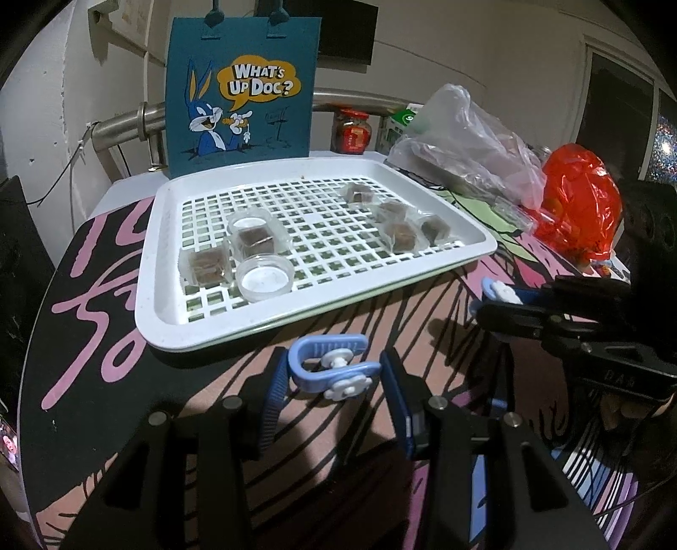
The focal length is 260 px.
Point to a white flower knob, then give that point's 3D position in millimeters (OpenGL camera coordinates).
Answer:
(348, 388), at (6, -46, -112)

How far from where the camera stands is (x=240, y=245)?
190mm

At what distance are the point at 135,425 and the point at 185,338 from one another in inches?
2.76

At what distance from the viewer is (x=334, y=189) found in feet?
1.072

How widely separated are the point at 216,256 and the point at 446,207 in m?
0.254

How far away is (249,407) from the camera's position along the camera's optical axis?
3.02 inches

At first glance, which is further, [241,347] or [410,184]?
[410,184]

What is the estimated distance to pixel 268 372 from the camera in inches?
3.86

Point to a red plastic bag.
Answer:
[580, 203]

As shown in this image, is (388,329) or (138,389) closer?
(138,389)

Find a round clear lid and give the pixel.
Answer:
[265,279]

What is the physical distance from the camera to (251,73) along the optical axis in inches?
12.41

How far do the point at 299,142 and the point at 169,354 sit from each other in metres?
0.430

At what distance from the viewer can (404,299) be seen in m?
0.207

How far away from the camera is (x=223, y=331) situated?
0.400 ft

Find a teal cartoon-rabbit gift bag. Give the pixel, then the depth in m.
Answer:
(241, 97), 0.337 m

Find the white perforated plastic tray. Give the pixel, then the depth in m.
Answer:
(313,296), 0.145 m

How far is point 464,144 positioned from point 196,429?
53.1 centimetres

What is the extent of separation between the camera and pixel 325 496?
9.7 cm

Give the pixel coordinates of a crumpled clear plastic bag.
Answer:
(466, 140)

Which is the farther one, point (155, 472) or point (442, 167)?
point (442, 167)

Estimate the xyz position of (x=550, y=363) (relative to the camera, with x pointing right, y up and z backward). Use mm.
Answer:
(191, -69, -165)

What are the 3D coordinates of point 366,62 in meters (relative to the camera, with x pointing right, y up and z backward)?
(0.211, 1.527, -1.282)
